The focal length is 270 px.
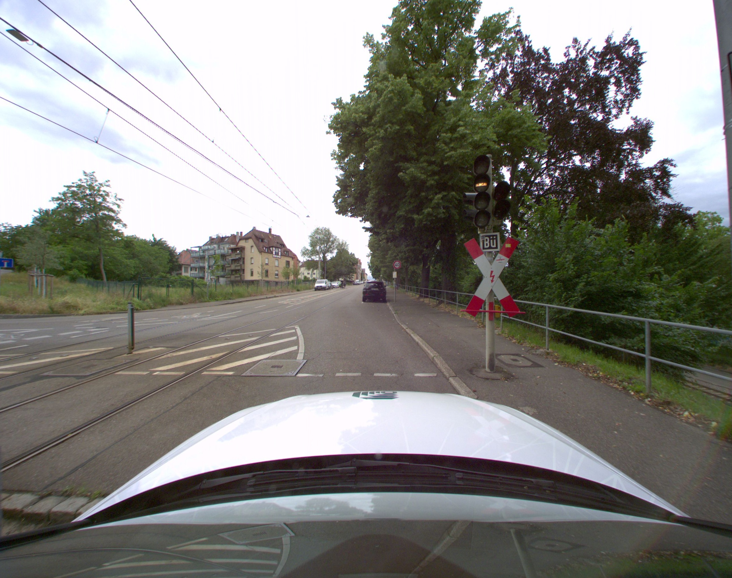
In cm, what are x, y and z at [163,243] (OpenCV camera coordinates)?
(-5862, -1236, 7743)

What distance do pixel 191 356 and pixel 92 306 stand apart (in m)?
13.8

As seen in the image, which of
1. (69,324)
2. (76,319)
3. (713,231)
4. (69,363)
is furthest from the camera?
(713,231)

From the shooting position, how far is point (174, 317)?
11.8 m

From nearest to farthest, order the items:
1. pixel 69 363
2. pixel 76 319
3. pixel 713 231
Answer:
pixel 69 363 < pixel 76 319 < pixel 713 231

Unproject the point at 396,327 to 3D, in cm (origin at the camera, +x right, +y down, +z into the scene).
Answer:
(84, 134, 925)

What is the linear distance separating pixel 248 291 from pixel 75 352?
21211 mm

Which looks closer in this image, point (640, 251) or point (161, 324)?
point (640, 251)

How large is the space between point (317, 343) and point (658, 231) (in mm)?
24821

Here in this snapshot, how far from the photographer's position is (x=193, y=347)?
21.0 ft

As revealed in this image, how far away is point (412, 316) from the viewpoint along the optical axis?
446 inches

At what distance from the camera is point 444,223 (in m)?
13.9

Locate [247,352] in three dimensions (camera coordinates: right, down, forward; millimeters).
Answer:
(-2661, 1398, 5917)

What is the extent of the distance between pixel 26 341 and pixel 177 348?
4.54 meters

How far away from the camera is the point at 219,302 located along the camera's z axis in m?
19.9

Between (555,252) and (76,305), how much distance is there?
2017 cm

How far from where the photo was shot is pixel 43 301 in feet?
44.5

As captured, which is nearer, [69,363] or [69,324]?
[69,363]

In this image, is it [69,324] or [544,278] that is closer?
[544,278]

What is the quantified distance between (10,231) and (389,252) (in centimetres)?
7570

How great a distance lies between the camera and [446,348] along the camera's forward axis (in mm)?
5669

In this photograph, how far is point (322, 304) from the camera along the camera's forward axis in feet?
57.8

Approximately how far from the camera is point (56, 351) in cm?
615
